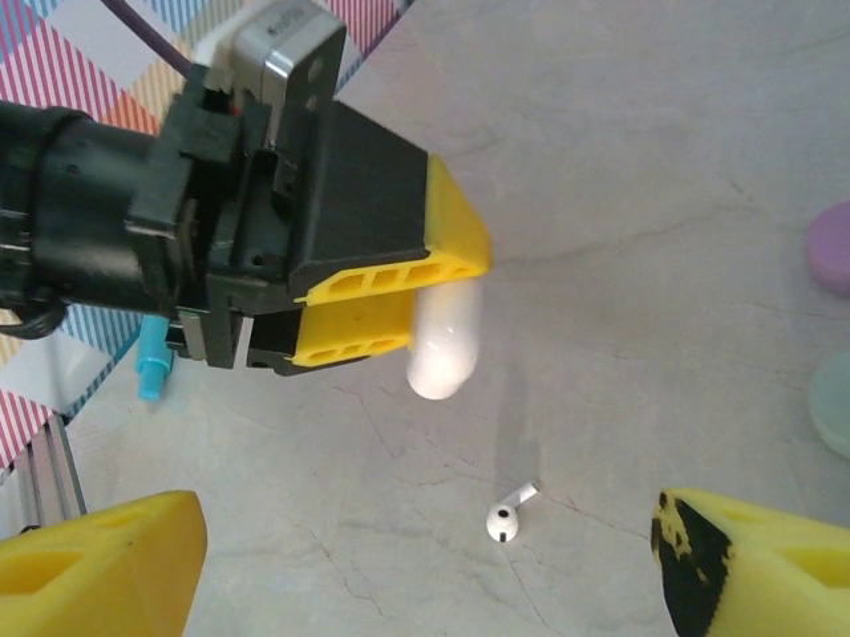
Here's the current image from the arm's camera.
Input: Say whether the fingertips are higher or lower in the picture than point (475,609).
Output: higher
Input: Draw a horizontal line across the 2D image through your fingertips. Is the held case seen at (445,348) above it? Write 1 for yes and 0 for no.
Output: 1
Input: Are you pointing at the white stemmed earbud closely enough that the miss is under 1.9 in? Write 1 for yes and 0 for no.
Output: 0
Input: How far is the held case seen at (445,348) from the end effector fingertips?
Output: about 3.0 in
